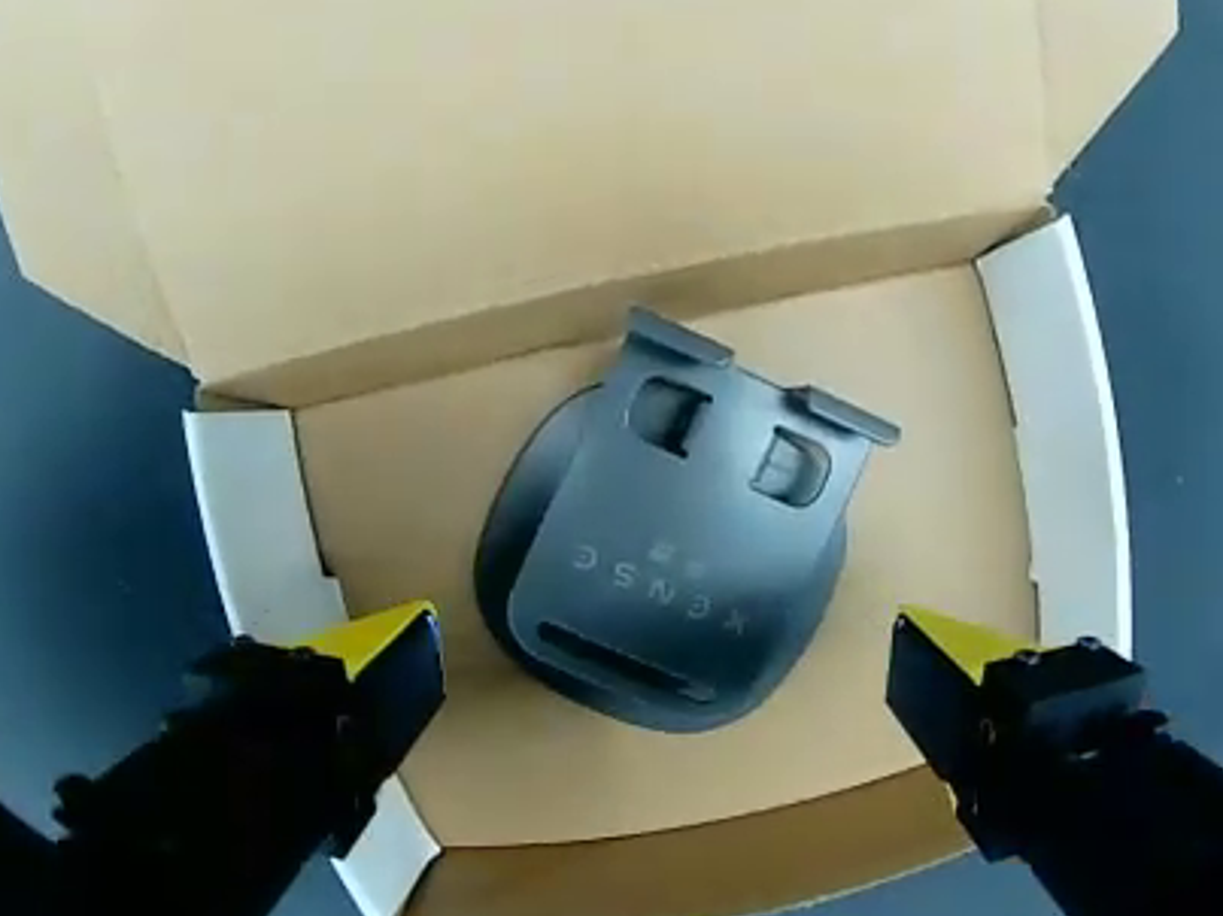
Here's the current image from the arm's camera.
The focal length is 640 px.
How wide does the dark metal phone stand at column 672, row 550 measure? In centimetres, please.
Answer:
8 cm
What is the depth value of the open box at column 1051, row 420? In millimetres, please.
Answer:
128 mm
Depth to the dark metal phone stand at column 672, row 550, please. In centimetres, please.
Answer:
13 cm
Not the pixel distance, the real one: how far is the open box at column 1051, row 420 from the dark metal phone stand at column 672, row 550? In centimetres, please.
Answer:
9 cm
